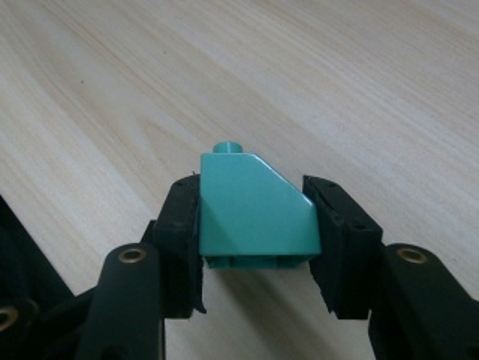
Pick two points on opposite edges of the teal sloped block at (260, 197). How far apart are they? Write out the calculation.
Real size ≈ 3.1 cm
Opposite edges: (260, 158), (260, 267)
Size in the image = 267 - 158 = 109 px
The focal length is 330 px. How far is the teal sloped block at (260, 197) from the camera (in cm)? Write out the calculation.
Distance from the camera = focal length * real size / size in the image = 330 * 3.1 / 109 = 9.4 cm
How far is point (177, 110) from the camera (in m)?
0.14
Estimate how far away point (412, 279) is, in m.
0.06
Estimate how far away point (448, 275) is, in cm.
6.2
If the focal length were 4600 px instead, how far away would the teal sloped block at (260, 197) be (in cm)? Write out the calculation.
Distance from the camera = focal length * real size / size in the image = 4600 * 3.1 / 109 = 130.8 cm
